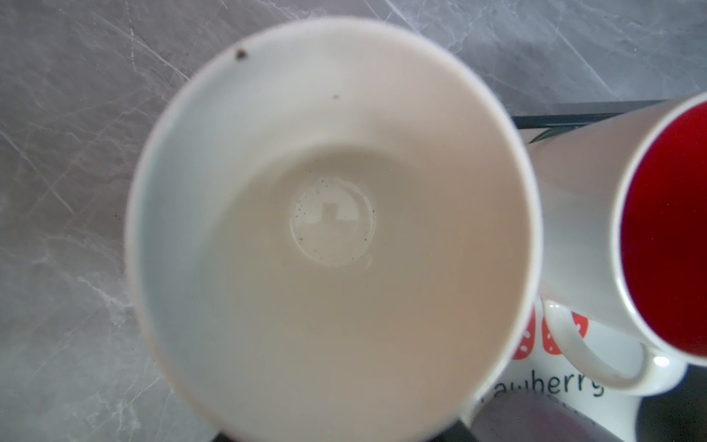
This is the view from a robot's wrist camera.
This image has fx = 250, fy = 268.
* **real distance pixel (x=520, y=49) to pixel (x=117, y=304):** 295 mm
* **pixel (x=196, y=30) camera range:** 149 mm
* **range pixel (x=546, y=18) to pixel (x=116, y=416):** 361 mm
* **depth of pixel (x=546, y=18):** 162 mm
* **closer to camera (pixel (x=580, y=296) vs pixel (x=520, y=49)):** Pixel (x=580, y=296)
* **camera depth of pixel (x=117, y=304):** 152 mm
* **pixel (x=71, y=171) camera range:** 148 mm
